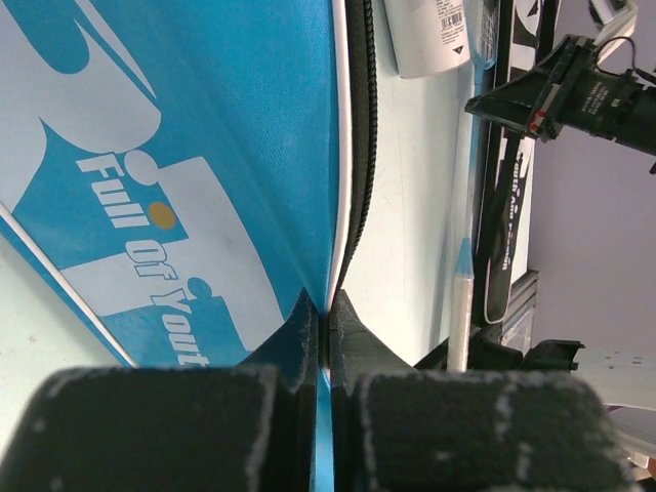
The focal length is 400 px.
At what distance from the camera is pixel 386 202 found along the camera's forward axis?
0.405 m

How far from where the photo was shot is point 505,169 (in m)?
0.562

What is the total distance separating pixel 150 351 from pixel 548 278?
82.7cm

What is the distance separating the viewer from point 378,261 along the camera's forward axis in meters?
0.413

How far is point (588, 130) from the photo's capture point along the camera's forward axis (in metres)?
0.395

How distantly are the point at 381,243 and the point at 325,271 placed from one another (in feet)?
0.987

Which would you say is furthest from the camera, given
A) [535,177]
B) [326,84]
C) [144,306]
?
[535,177]

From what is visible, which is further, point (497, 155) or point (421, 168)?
point (497, 155)

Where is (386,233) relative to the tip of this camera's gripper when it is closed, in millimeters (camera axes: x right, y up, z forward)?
(62, 30, 266)

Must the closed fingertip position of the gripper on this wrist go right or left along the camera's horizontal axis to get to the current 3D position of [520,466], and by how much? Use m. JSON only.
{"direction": "right", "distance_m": 0.017}

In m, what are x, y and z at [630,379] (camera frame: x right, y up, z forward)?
(0.345, -0.154, 0.450)

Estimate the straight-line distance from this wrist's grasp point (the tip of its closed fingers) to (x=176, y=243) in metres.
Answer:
0.061

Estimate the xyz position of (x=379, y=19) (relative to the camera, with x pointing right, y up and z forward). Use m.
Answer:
(0.045, 0.196, 0.349)

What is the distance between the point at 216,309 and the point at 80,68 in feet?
0.322

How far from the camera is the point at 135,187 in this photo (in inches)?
5.95

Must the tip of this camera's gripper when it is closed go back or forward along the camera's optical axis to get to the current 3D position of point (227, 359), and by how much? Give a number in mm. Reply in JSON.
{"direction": "forward", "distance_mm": 25}

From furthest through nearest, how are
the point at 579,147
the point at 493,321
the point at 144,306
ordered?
1. the point at 579,147
2. the point at 493,321
3. the point at 144,306

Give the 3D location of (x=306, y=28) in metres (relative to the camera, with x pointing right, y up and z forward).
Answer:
(-0.005, 0.050, 0.092)

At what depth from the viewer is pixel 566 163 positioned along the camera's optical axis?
2.430ft

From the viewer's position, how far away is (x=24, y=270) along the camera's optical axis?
0.189m

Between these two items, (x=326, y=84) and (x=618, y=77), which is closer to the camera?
(x=326, y=84)

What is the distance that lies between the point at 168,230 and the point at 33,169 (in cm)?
6.2

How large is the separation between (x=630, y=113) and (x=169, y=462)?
47.7cm

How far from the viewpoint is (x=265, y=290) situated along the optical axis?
15.2 cm

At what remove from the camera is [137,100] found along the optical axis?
0.134 m

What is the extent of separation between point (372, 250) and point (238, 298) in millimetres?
256

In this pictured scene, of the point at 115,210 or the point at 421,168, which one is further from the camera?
the point at 421,168
